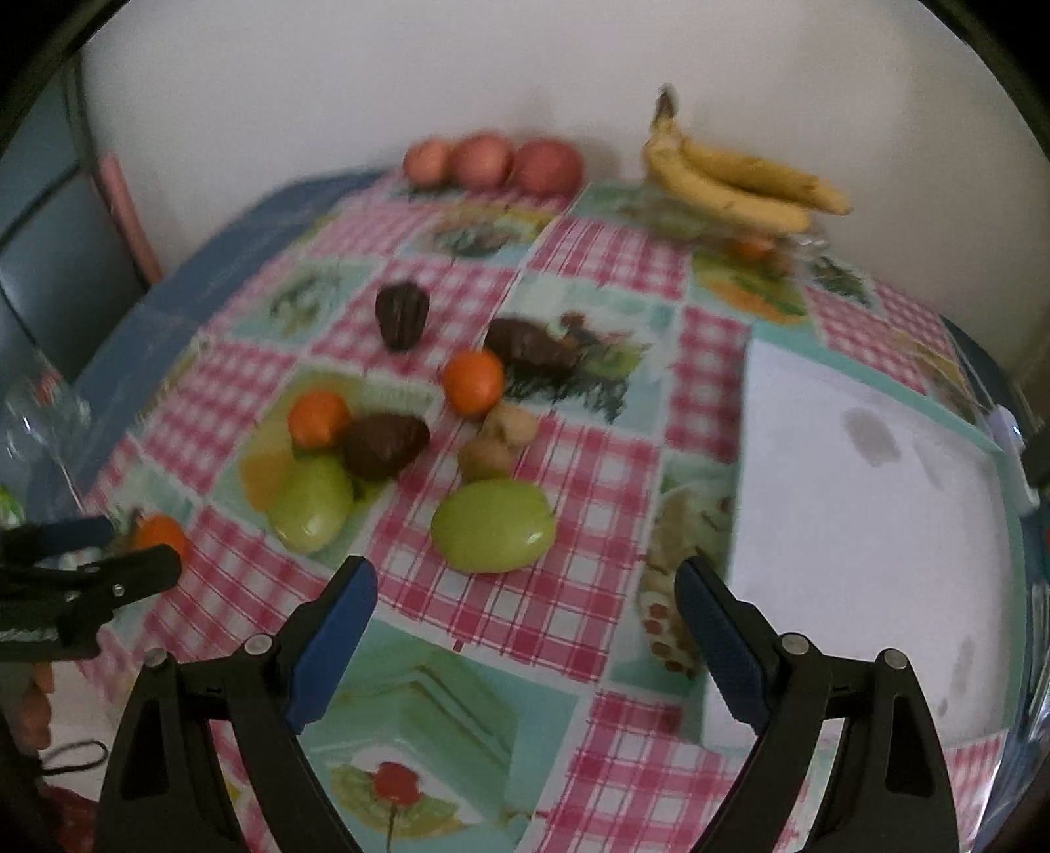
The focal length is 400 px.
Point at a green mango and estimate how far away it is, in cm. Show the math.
Location: (493, 525)
Endpoints: (430, 527), (554, 524)
Span in the image = √((554 − 430)² + (527 − 524)²) = 124 px
Actual span ≈ 4.9 cm
Depth = focal length × actual span / span in the image = 400 × 4.9 / 124 = 15.8 cm
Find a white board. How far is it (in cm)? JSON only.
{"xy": [847, 499], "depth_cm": 17.5}
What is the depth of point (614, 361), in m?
0.24
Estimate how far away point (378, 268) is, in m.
0.30
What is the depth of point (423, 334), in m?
0.25
